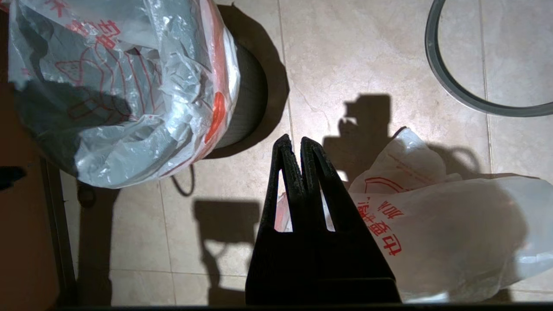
From where this photo was taken, how far away is point column 537, row 223? Answer in a sentence. The z-distance from the camera to point column 537, row 223 is 35.3 centimeters.
From where this photo was taken, how far away is point column 371, row 132? Answer in a sentence. The z-distance from the camera to point column 371, row 132 is 45.5 centimeters.
From where this photo was taken, how far away is point column 478, row 142? Answer in a sentence. The z-distance from the camera to point column 478, row 142 is 41.0 centimeters.
From where this photo was taken, how far away is point column 523, row 220? Answer in a sentence. The z-distance from the camera to point column 523, row 220 is 34.7 centimeters.
From where this photo was taken, how far away is point column 516, row 191? Answer in a sentence. The z-distance from the camera to point column 516, row 191 is 36.1 centimeters.
From where this photo was taken, how far away is point column 260, row 88? Answer in a sentence. The z-distance from the camera to point column 260, row 88 is 47.3 centimeters.
Compute the depth of point column 68, row 20 in camera coordinates. Answer in a sentence. Point column 68, row 20 is at a depth of 31.3 centimeters.
Judging from the image, how far is point column 537, row 223 from point column 516, row 191? Answer in a sentence. The Euclidean distance from point column 537, row 223 to point column 516, row 191 measures 4.6 centimeters.
